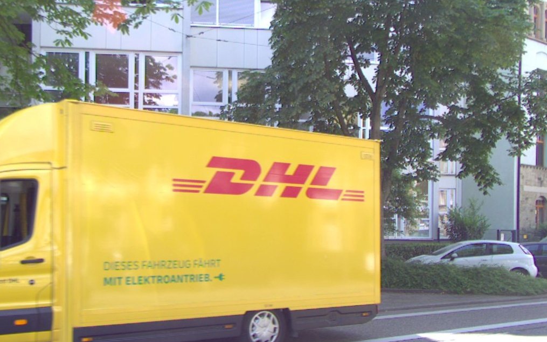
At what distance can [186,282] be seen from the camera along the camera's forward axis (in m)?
5.95

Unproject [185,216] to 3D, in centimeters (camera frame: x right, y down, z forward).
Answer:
(-101, 50, 599)

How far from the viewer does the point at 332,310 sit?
290 inches

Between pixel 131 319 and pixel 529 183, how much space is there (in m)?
31.7

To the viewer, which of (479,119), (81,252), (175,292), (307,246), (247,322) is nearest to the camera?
(81,252)

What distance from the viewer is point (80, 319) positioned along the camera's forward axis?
5160 mm

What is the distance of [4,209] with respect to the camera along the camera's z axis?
6525 mm

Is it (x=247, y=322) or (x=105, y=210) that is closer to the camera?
(x=105, y=210)

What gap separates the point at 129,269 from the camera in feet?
18.1

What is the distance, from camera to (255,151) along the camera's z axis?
671 centimetres

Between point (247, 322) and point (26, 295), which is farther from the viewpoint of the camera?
point (247, 322)

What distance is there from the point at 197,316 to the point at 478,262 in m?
12.3

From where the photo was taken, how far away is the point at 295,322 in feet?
22.4

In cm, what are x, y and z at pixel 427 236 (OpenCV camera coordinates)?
(752, 318, 2742)

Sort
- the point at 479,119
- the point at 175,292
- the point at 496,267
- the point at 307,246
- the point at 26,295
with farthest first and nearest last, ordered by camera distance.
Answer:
1. the point at 479,119
2. the point at 496,267
3. the point at 307,246
4. the point at 175,292
5. the point at 26,295

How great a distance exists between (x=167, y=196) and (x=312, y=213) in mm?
2132

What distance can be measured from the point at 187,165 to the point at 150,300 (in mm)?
1539

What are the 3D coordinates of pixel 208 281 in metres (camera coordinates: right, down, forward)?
(-0.75, 1.24, 6.08)

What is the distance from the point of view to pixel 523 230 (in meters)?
31.1

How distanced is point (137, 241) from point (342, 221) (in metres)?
3.05

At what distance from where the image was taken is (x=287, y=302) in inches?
266

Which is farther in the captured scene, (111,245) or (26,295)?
(111,245)

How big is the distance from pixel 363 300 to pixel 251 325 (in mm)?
1869
